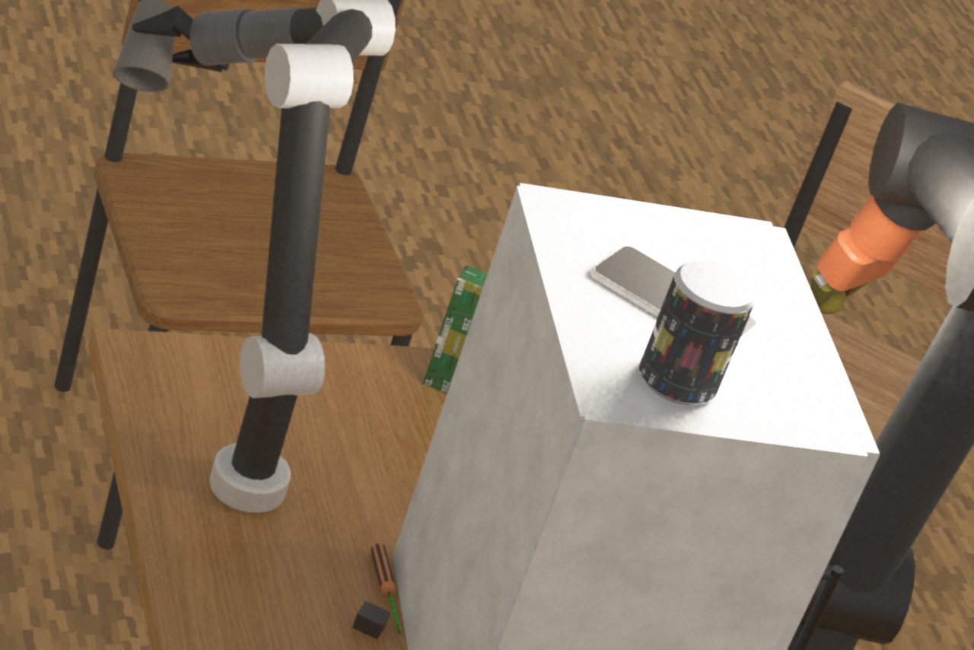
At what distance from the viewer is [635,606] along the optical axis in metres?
2.194

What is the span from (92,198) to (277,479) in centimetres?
194.6

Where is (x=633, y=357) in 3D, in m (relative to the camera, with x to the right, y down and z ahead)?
(0.131, 0.029, 2.146)

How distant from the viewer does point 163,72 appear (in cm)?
278.1

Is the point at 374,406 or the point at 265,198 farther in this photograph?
the point at 265,198

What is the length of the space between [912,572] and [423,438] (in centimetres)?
62.4

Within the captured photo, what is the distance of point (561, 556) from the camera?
2.143m

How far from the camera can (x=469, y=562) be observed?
2.315 meters

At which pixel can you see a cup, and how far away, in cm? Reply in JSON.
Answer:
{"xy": [145, 53], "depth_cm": 277.5}

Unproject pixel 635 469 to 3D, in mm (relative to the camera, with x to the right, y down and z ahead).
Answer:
(129, 127, 2092)

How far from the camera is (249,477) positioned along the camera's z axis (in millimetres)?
2582

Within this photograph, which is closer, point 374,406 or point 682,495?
point 682,495

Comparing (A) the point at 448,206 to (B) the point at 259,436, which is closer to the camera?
(B) the point at 259,436

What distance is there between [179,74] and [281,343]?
8.102ft

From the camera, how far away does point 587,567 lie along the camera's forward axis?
215.5 cm

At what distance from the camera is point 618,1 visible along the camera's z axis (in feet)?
18.682

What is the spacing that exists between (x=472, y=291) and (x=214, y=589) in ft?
1.670

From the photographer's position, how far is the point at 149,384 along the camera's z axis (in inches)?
107.17

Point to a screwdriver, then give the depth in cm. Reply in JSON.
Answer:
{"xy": [384, 575], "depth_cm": 254.7}
